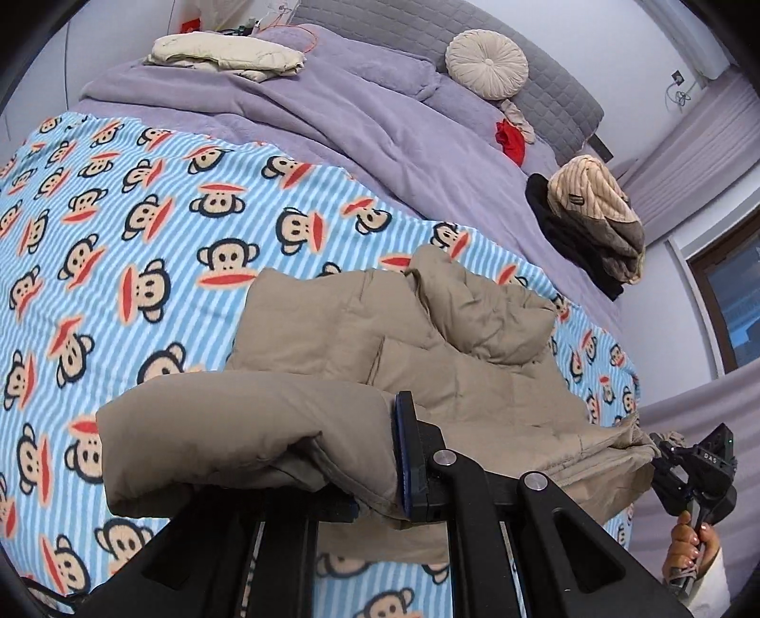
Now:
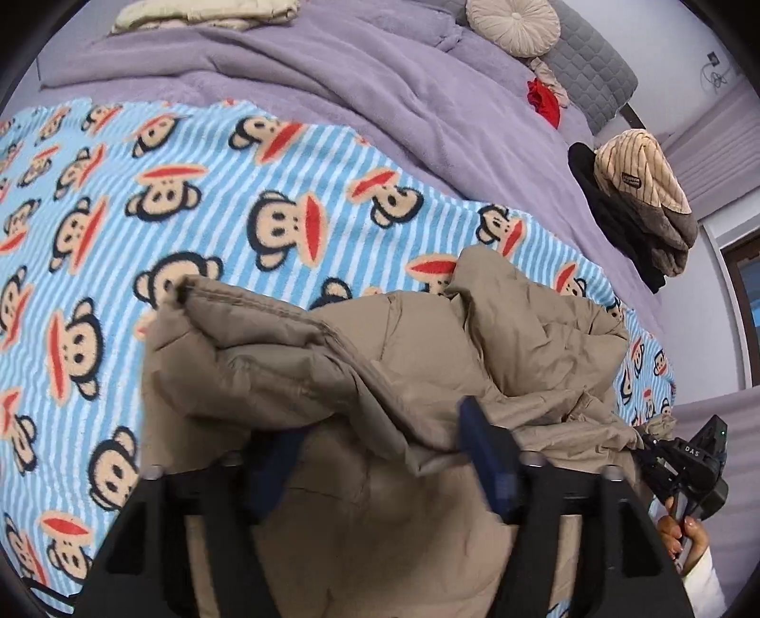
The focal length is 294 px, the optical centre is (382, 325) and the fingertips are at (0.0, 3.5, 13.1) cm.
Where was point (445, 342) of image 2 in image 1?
[400, 297]
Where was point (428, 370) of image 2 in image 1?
[389, 310]
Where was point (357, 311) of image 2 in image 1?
[343, 278]
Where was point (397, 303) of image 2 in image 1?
[369, 273]
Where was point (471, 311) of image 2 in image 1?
[420, 283]
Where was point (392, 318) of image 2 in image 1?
[366, 280]
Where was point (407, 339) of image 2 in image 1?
[375, 292]
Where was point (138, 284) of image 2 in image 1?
[200, 254]
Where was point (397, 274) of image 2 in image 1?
[372, 263]
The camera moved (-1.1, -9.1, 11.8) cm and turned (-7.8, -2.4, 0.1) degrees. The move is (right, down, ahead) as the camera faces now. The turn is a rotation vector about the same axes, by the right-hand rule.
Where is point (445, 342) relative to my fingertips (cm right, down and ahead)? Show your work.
Match in image 1: (400, 297)
Lens distortion: small
Without the rotation = (400, 297) rotated by (7.8, 2.4, -0.1) degrees = (413, 256)
Disparity in y = 256 - 342 = -86 px
Pixels from centre = 256 - 325 = -69 px
Depth = (focal length * move down - pixels from centre * move ahead) / disparity = (294 * (-9.1) - (-69) * 11.8) / (-86) = (-2675.4 - (-814.2)) / (-86) = -1861.2 / (-86) = 21.6 cm
Right of the camera = (x - centre x) * depth / focal length = (445 - 382) * 21.6 / 294 = 4.6 cm
Down from the camera = (y - centre y) * depth / focal length = (342 - 325) * 21.6 / 294 = 1.2 cm
Offset = (right, down, depth) - fingertips = (4.6, 1.2, 21.6) - (0.0, 3.5, 13.1) = (4.6, -2.3, 8.5) cm
Between the fingers? no
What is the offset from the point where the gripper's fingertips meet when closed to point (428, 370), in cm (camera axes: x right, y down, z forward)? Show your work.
Match in image 1: (389, 310)
Lens distortion: small
Without the rotation = (389, 310) rotated by (7.8, 2.4, -0.1) degrees = (402, 269)
Disparity in y = 269 - 370 = -101 px
Pixels from centre = 269 - 325 = -56 px
Depth = (focal length * move down - pixels from centre * move ahead) / disparity = (294 * (-9.1) - (-56) * 11.8) / (-101) = (-2675.4 - (-660.8)) / (-101) = -2014.6 / (-101) = 19.9 cm
Right of the camera = (x - centre x) * depth / focal length = (428 - 382) * 19.9 / 294 = 3.1 cm
Down from the camera = (y - centre y) * depth / focal length = (370 - 325) * 19.9 / 294 = 3.0 cm
Offset = (right, down, depth) - fingertips = (3.1, 3.0, 19.9) - (0.0, 3.5, 13.1) = (3.1, -0.5, 6.8) cm
Between the fingers? no
